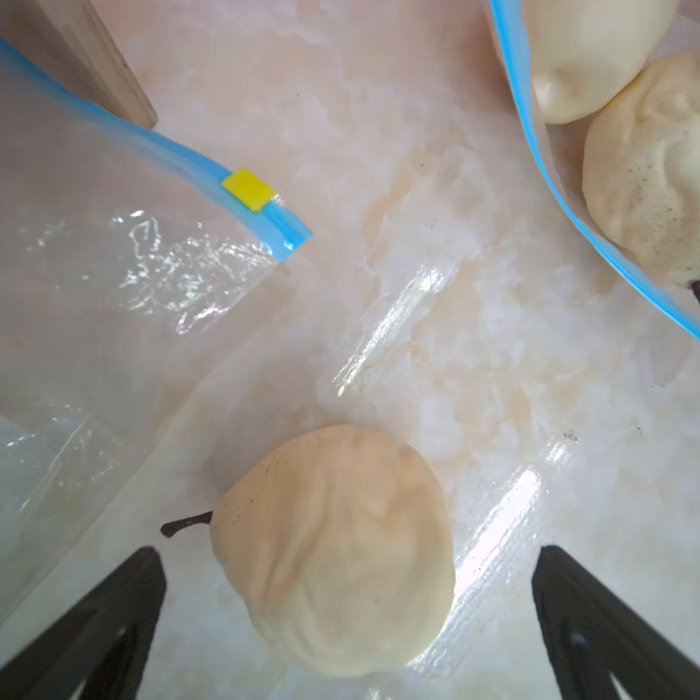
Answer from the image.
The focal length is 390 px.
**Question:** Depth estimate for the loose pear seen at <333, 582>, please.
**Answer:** 11.4 cm.

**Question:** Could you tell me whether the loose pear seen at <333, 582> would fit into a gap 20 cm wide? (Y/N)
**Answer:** Y.

